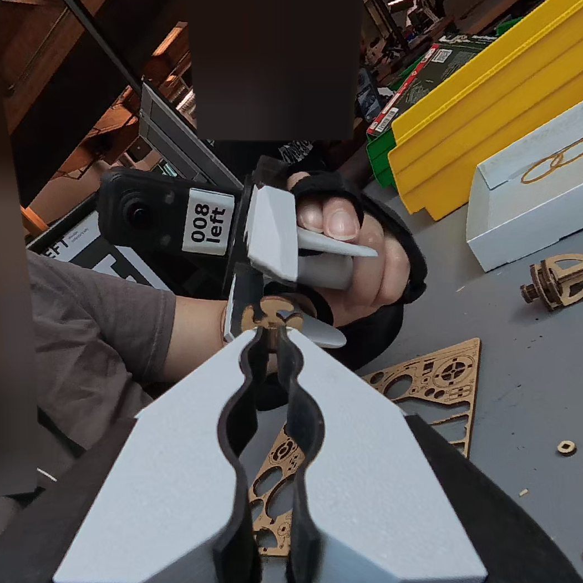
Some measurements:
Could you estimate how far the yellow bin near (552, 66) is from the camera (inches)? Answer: 19.0 inches.
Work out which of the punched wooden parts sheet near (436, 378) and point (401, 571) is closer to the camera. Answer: Point (401, 571).
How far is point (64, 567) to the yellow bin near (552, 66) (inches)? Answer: 22.2 inches.
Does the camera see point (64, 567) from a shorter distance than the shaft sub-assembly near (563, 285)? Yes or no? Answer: Yes.
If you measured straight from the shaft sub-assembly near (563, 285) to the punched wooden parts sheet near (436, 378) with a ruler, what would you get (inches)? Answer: 3.8 inches.
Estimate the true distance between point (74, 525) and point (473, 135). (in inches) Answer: 21.3 inches.
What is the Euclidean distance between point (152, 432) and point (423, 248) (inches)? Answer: 19.2 inches.
